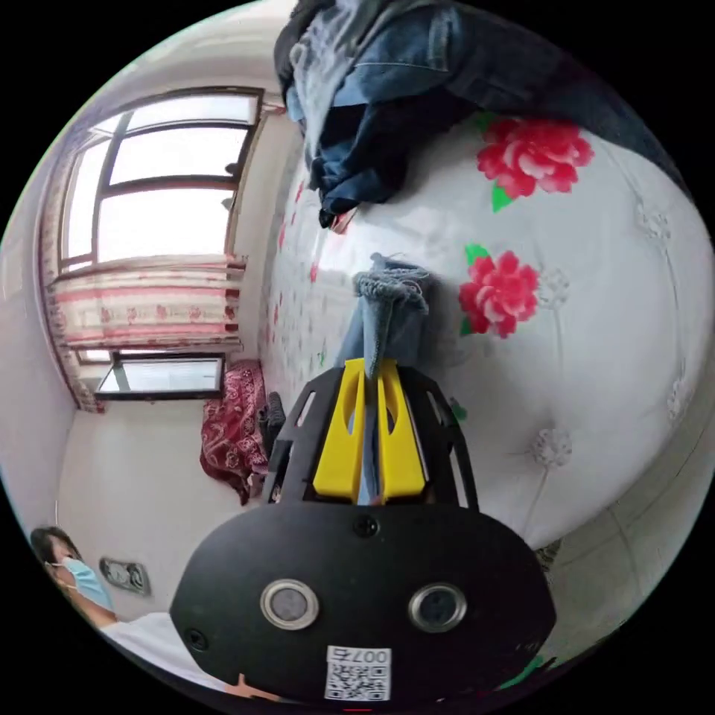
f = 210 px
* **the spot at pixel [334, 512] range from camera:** 0.05 m
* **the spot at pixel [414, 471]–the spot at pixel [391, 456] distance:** 0.01 m
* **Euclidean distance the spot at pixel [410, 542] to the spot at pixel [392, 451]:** 0.03 m
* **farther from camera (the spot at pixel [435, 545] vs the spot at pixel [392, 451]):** The spot at pixel [392, 451]
